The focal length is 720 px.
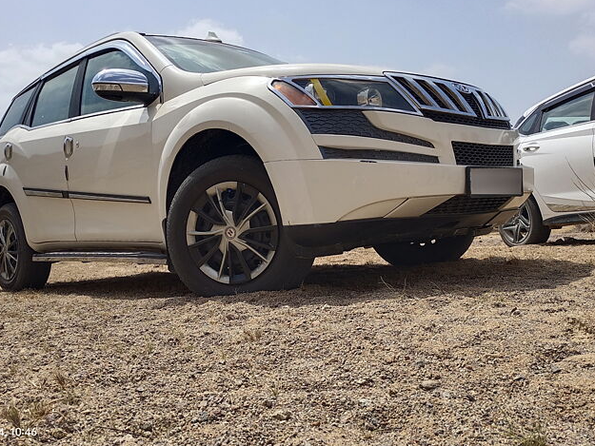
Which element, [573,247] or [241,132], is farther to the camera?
[573,247]

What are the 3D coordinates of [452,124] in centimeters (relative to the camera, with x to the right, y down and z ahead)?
(89, -57, 413)

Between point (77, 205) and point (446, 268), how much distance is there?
8.77ft

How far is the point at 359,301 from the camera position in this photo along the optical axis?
362 cm

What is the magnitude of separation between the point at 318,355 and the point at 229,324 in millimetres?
707

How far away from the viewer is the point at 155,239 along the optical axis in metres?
4.59

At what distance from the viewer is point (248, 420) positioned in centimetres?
222

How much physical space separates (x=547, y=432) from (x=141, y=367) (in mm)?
1493

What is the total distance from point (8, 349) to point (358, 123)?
2.04 metres

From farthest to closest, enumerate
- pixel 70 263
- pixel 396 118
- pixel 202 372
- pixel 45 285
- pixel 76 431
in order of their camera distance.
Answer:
pixel 70 263 > pixel 45 285 > pixel 396 118 > pixel 202 372 > pixel 76 431

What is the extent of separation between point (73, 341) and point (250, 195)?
50.8 inches

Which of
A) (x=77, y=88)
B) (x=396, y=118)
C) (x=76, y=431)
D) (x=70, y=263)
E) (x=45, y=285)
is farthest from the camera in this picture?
(x=70, y=263)

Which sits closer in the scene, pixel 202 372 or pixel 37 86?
pixel 202 372

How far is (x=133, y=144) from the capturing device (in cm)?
462

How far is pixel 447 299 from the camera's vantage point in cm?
360

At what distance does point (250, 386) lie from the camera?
8.16 ft

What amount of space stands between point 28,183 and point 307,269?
2.82 meters

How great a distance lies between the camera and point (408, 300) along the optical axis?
357 centimetres

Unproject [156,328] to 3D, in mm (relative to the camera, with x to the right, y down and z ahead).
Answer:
(-665, 499, 3400)

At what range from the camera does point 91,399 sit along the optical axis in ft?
8.00

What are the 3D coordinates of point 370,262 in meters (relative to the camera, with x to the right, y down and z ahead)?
(0.65, 0.36, 6.40)

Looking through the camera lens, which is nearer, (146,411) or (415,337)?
(146,411)

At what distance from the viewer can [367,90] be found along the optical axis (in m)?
3.93
